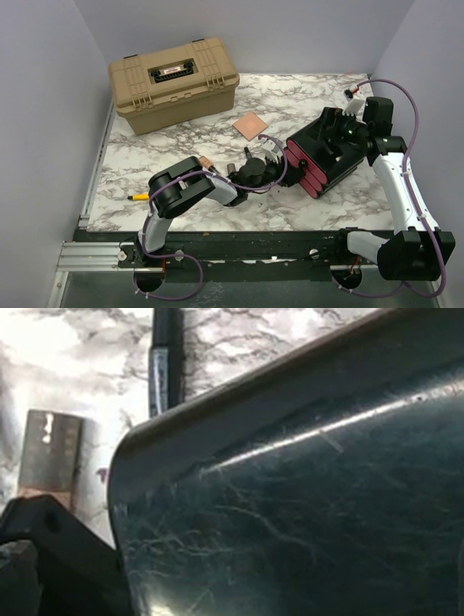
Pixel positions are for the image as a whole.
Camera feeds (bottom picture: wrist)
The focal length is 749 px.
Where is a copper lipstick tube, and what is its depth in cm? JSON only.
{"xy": [54, 453], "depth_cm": 43.3}
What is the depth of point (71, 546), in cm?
26.9
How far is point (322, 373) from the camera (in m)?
0.176
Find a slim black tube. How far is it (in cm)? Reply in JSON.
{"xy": [166, 352], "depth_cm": 40.6}
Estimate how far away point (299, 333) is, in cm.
38.7
